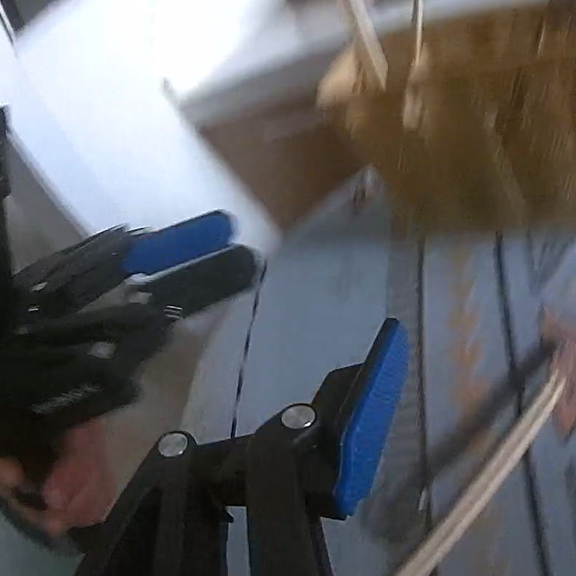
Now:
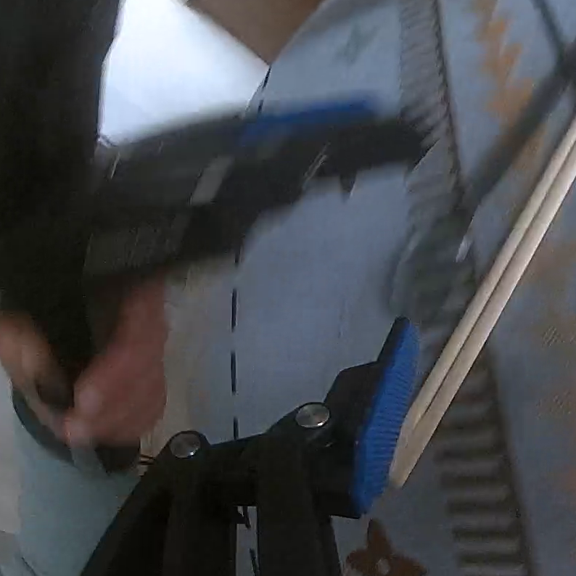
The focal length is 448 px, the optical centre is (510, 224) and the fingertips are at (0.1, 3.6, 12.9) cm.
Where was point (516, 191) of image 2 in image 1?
[466, 470]
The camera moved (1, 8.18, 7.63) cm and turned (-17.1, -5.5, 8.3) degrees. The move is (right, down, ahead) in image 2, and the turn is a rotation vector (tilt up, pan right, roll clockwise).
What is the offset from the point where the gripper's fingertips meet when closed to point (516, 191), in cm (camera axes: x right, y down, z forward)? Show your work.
In image 1: (466, 470)
Lens distortion: too large to triangulate
Depth ~ 18.1 cm
Right of the camera = (x - centre x) * depth / focal length = (516 - 510) * 18.1 / 448 = 0.2 cm
Down from the camera = (y - centre y) * depth / focal length = (191 - 224) * 18.1 / 448 = -1.3 cm
From the fingertips = (right, down, depth) - fingertips = (0.2, -1.3, 18.1) - (0.1, 3.6, 12.9) = (0.1, -4.9, 5.2) cm
Between the fingers? no
